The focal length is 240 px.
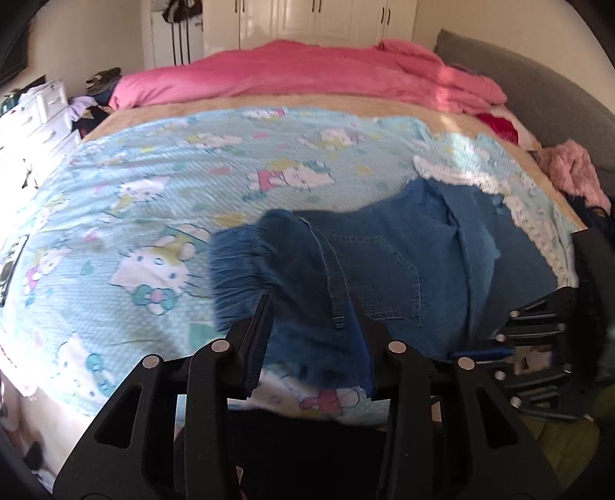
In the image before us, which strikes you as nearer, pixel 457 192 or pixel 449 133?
pixel 457 192

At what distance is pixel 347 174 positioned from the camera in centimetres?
33.3

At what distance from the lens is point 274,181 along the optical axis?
1.013 feet

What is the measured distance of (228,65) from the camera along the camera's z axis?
0.57 metres

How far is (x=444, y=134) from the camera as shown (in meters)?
0.50

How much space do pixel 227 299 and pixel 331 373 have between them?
0.09m

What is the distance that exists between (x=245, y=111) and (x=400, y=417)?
1.935 ft

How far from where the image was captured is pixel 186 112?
0.49 meters

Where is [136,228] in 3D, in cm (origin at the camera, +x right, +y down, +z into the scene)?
(-20.6, -2.1, 23.1)

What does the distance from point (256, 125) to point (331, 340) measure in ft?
1.43

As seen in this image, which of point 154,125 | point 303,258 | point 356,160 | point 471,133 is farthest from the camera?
point 471,133

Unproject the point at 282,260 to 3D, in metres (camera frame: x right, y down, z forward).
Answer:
(-0.017, 0.010, 0.165)

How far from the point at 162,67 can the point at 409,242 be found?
0.88 meters

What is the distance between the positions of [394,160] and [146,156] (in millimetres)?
449

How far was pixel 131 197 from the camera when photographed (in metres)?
0.27

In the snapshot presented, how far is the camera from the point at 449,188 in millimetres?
294

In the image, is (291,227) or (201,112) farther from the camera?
(201,112)

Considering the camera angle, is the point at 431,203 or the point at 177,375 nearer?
the point at 177,375

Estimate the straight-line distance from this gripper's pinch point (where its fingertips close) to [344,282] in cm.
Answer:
4.8

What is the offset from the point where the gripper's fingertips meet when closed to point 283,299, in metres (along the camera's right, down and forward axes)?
(-0.015, -0.001, 0.015)

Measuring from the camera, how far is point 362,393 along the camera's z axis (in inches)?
6.19

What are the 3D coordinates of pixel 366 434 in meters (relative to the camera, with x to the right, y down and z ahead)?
(0.046, 0.146, 0.136)

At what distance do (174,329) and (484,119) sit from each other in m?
1.43

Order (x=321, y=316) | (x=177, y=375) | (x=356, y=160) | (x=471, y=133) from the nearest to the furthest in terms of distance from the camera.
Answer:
(x=177, y=375)
(x=321, y=316)
(x=356, y=160)
(x=471, y=133)

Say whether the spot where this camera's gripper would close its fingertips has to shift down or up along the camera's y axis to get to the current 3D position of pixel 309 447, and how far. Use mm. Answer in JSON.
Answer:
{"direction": "down", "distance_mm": 99}

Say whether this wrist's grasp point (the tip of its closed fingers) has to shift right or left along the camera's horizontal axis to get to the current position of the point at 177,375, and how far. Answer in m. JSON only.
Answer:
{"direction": "left", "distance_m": 0.045}

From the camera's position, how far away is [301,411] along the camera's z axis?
14.4 cm
